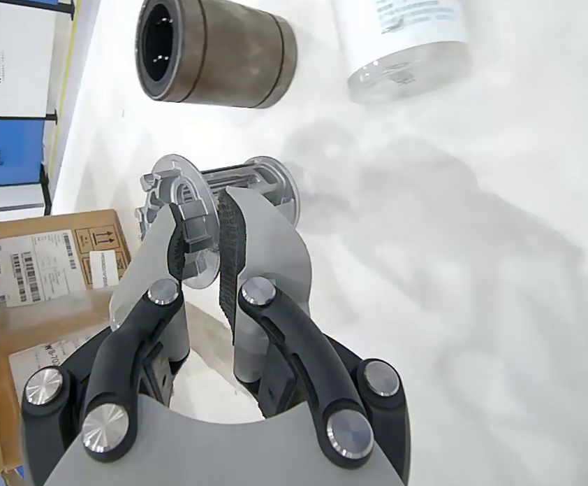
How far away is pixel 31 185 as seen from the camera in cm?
401.1

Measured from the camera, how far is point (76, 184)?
53.9cm

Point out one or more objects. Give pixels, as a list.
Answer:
- metal spool [253, 184]

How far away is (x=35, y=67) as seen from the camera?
261.5cm

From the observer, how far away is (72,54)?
8.375ft

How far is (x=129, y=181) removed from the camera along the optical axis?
362 mm

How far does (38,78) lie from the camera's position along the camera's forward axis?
107.66 inches

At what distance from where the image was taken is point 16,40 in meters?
2.319

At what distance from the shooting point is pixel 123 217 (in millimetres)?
399
